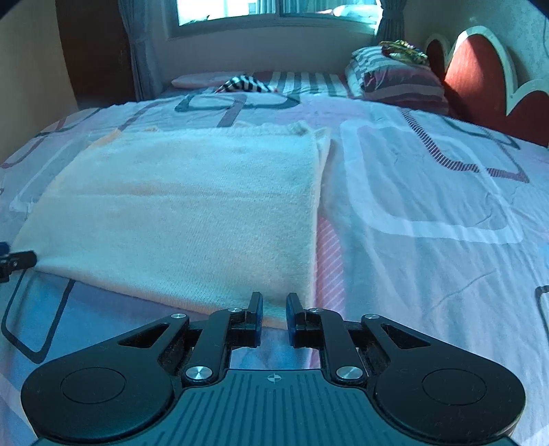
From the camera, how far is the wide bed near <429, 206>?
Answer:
240 mm.
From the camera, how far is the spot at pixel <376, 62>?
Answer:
1097 mm.
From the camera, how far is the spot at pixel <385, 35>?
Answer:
1277 mm.
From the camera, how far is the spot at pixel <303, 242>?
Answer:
207 mm.
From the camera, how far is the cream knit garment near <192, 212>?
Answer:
232 mm.
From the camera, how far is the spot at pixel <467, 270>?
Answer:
184 mm.
